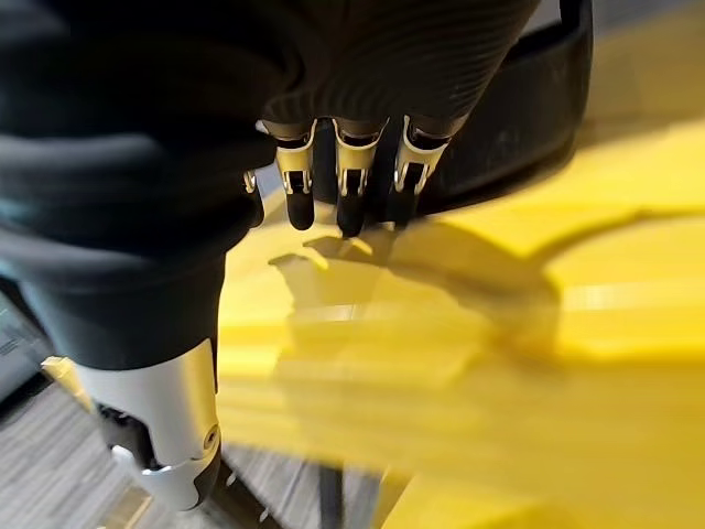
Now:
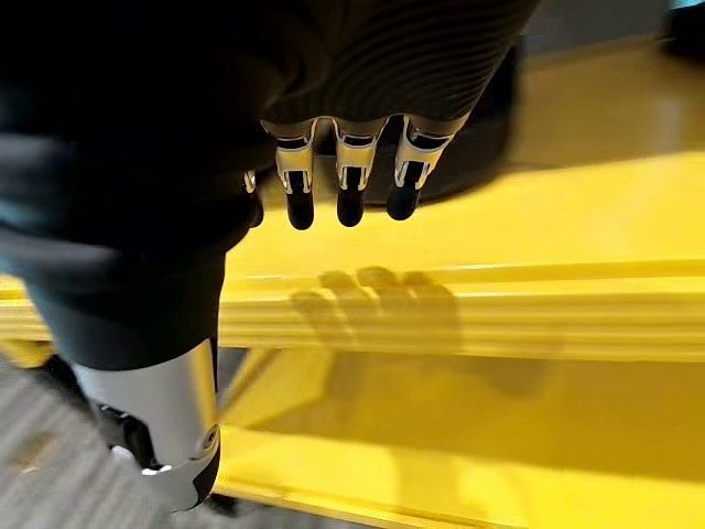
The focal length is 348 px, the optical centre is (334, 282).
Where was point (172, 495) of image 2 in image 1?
on the gripper
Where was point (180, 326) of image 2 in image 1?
on the gripper
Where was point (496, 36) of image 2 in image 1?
on the gripper
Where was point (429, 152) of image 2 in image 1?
on the gripper
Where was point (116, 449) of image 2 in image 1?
on the gripper
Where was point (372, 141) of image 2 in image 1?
on the gripper
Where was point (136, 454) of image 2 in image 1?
on the gripper
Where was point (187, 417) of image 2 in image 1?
on the gripper
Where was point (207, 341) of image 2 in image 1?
on the gripper
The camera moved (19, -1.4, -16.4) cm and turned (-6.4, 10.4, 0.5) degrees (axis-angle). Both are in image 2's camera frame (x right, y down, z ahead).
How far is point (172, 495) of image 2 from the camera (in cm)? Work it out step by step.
Match in image 1: it moves with the camera, so can't triangulate
Estimated depth ≈ 8.9 cm
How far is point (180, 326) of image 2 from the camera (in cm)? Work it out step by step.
Match in image 1: it moves with the camera, so can't triangulate
Estimated depth ≈ 6.8 cm
